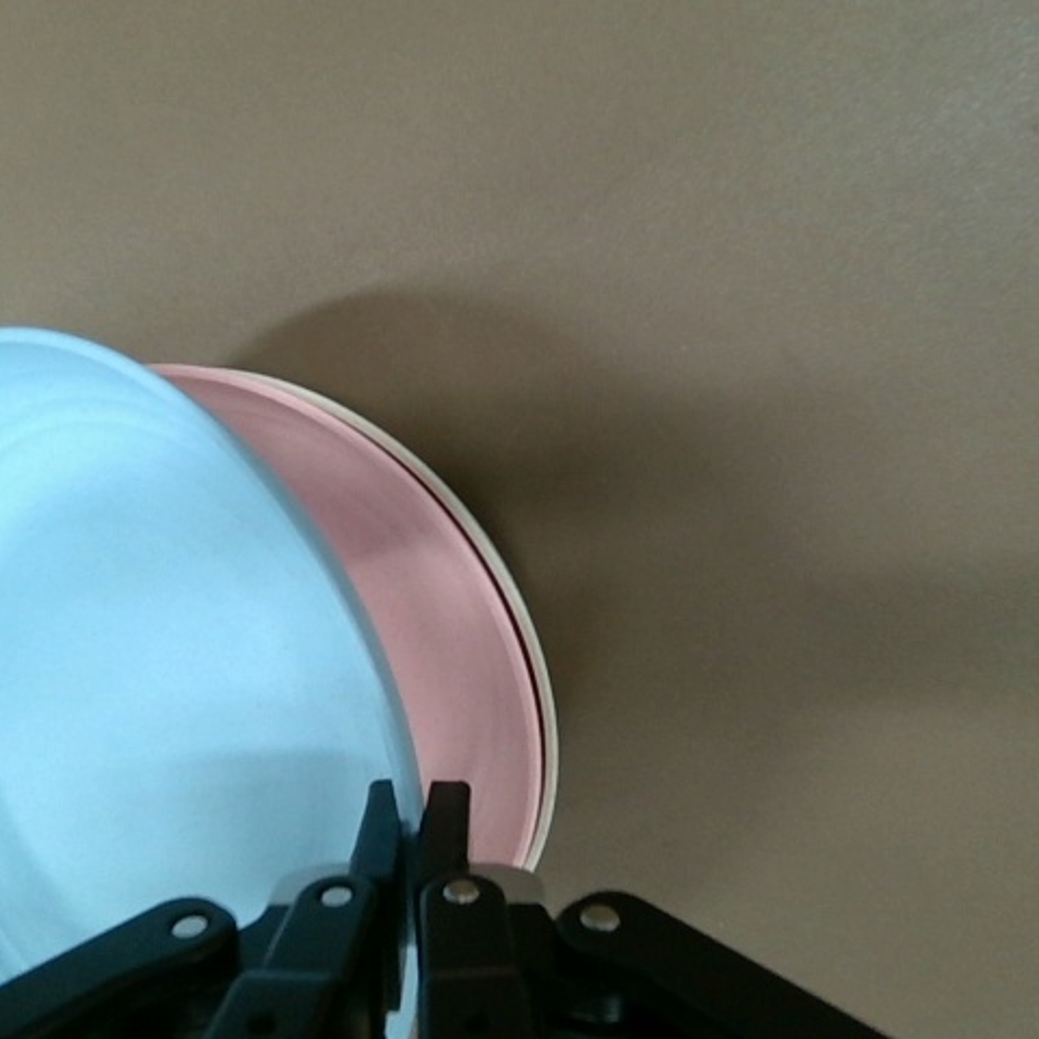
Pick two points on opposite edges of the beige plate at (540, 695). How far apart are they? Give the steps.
Actual size: about 13.8 cm
Edges: (272, 377), (552, 812)
Size in pixels = sqrt((552 - 272)^2 + (812 - 377)^2) = 517 px
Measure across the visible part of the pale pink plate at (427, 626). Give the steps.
Actual size: about 13.6 cm
Edges: (273, 379), (551, 810)
Size in pixels = sqrt((551 - 273)^2 + (810 - 379)^2) = 513 px
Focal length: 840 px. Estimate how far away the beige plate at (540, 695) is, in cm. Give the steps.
Depth = focal length * actual size / size in pixels = 840 * 13.8 / 517 = 22.4 cm
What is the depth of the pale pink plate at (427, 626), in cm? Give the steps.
Depth = focal length * actual size / size in pixels = 840 * 13.6 / 513 = 22.3 cm
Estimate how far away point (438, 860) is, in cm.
13.0
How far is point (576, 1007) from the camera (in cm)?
10.7
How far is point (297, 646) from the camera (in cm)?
18.8
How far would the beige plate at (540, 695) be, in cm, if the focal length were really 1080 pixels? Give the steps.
Depth = focal length * actual size / size in pixels = 1080 * 13.8 / 517 = 28.8 cm
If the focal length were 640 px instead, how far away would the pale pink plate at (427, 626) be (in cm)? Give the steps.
Depth = focal length * actual size / size in pixels = 640 * 13.6 / 513 = 17.0 cm
